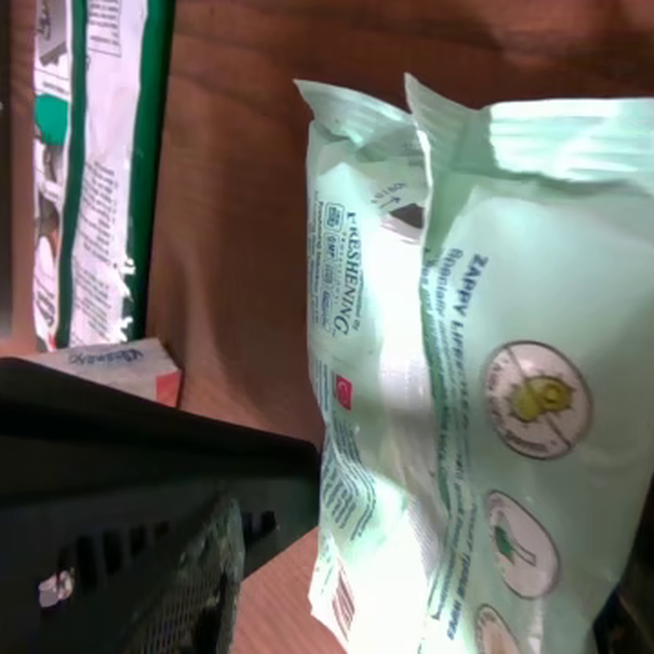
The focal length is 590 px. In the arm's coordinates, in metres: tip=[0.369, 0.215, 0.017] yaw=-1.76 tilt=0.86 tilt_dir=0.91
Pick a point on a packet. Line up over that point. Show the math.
Packet: pixel (104, 37)
Spot straight below the gripper: (414, 534)
Offset right in the image ~ -0.178 m
Offset up in the image ~ 0.134 m
Image right, in the arm's axes = (cos(yaw), sin(yaw)) = (cos(-1.76), sin(-1.76)) = (-0.188, -0.982)
Image up, in the arm's axes = (-sin(yaw), cos(yaw)) = (0.982, -0.188)
Move = offset right * image right + offset up * image up = -0.178 * (-0.188, -0.982) + 0.134 * (0.982, -0.188) = (0.165, 0.150) m
Target = tip + move = (0.369, 0.215) + (0.165, 0.150) = (0.534, 0.365) m
Length of the move = sqrt(0.165**2 + 0.150**2) = 0.223 m
Lined up before moving (within 0.02 m)? 0.223 >= 0.02, so no
